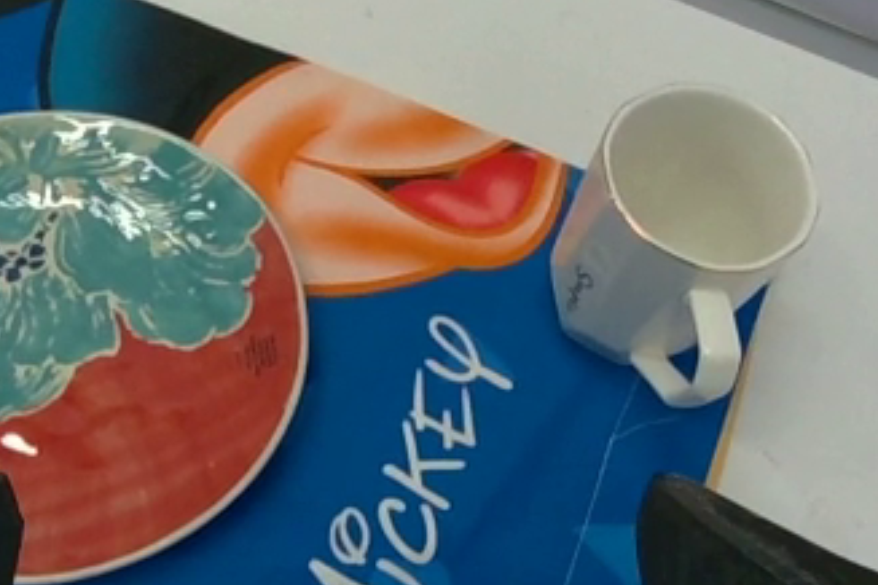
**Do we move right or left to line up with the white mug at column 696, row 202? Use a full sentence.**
To center on the white mug at column 696, row 202, the arm must translate right.

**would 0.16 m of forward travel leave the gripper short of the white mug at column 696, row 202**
yep

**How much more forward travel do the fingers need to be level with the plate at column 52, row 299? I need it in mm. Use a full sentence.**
Measured along the approach axis, the fingertips are short of the plate at column 52, row 299 by 236 mm.

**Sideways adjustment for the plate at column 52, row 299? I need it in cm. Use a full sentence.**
Centering the tool tip on the plate at column 52, row 299 calls for a sideways translation of 11.9 cm to the left.

